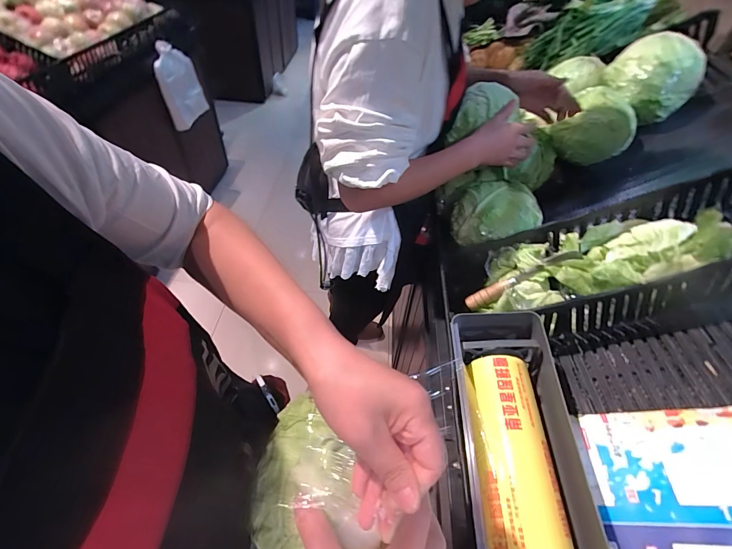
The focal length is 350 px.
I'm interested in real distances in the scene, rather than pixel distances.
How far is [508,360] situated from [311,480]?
32.6 centimetres

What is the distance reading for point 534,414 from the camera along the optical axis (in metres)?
0.436

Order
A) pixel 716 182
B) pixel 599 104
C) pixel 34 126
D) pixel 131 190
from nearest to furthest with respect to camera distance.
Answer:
1. pixel 34 126
2. pixel 131 190
3. pixel 716 182
4. pixel 599 104

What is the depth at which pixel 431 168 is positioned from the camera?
591 millimetres

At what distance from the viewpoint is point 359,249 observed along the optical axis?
2.455ft

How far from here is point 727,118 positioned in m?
0.726

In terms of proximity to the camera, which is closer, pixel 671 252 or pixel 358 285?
pixel 671 252

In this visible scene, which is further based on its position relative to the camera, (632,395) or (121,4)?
(121,4)

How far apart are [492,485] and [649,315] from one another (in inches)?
14.82

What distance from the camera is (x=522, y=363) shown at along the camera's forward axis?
0.485m

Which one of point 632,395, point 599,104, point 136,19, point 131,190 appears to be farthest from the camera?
point 136,19

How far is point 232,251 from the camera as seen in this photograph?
328 millimetres

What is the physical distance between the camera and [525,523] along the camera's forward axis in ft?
1.192

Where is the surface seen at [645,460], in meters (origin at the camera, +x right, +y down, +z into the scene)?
(0.350, 0.233, 0.438)

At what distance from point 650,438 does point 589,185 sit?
0.524m

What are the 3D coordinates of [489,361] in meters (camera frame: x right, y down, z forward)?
(0.172, 0.120, 0.486)

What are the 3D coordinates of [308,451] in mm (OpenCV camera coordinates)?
(-45, 139, 275)

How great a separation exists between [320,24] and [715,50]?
945 mm

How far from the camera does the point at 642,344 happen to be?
529mm

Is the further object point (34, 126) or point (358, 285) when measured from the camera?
point (358, 285)

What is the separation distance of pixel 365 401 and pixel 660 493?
43.5cm

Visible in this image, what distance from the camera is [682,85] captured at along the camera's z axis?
2.364ft

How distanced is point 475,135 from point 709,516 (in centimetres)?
59.2
